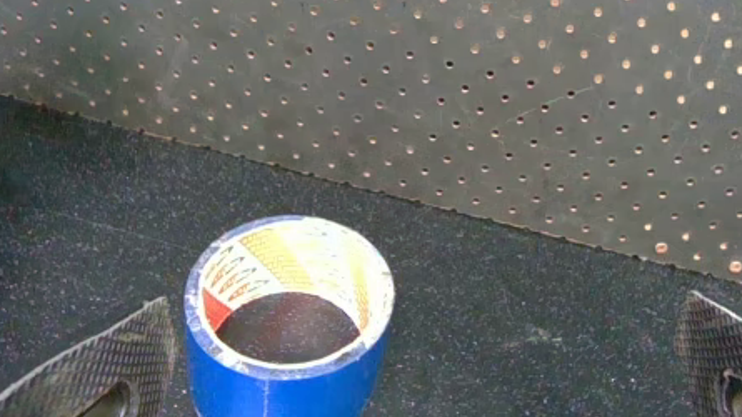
Q1. Which way is the tape roll seen at 292,314, left or right of the gripper jaws? Reply in plain English.
A1. left

Q2. How far is the tape roll seen at 292,314 beyond where the jaws currently end, along the gripper axis in cm? Reply in plain English.
A2. Around 13.0 centimetres forward.

Q3. Going by the picture from the wrist, should the gripper shift up or shift down to point at the tape roll seen at 292,314? Reply in plain English.
A3. Camera frame says down.

